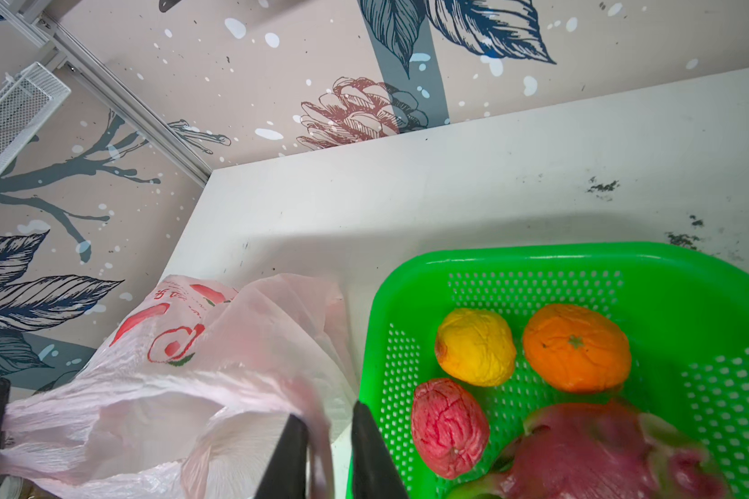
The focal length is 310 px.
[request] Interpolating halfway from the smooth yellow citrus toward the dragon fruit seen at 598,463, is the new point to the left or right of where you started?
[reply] right
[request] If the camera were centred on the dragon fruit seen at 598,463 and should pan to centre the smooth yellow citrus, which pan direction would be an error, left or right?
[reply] right
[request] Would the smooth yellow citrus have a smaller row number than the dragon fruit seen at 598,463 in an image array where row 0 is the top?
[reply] yes
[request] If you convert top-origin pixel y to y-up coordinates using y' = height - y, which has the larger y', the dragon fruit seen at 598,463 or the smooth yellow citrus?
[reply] the smooth yellow citrus
